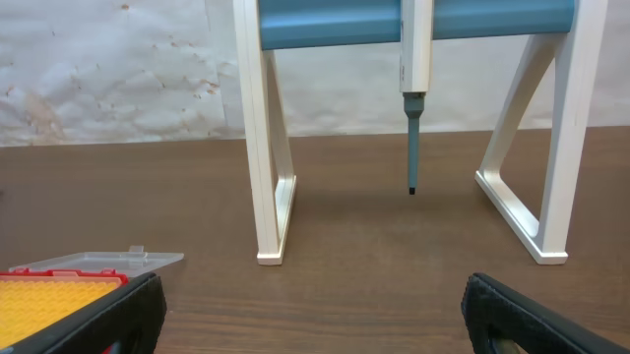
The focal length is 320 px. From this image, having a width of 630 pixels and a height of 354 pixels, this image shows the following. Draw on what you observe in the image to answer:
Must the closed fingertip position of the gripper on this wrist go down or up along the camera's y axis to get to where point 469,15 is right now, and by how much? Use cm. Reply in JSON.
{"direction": "up", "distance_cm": 16.5}

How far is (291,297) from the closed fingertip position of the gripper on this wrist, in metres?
0.219

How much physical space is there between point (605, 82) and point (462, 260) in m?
0.466

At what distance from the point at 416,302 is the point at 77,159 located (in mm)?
635

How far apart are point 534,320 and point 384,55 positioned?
1.768 feet

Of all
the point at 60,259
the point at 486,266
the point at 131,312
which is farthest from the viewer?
the point at 60,259

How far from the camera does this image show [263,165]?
312mm

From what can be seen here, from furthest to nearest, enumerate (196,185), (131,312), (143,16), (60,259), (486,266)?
(143,16), (196,185), (60,259), (486,266), (131,312)

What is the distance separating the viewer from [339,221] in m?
0.393

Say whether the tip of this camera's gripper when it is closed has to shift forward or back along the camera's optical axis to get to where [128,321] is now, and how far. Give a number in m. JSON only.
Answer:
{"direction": "back", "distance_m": 0.019}

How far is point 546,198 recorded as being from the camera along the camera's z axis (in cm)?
29.6

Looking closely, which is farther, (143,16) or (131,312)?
(143,16)

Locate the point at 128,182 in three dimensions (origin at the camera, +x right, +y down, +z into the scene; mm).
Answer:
(-294, 5, 512)

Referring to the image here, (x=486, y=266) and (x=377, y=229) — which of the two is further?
(x=377, y=229)

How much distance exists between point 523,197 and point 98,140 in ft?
2.488

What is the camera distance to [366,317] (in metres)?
0.279

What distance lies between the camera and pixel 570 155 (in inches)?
10.94

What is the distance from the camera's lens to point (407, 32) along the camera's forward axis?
25.6cm

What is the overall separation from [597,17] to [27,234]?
64.0 cm

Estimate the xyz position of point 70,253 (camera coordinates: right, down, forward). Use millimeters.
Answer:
(-286, 87, 377)

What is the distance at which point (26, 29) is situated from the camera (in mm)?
572

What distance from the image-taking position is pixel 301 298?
0.301m

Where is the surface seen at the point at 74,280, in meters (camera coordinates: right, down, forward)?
(-0.197, 0.084, 0.264)

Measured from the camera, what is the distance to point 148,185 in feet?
1.636

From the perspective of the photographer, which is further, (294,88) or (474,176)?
(294,88)

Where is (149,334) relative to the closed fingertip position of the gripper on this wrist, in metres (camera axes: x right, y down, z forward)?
(-0.047, 0.013, -0.009)

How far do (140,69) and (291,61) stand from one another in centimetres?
28.0
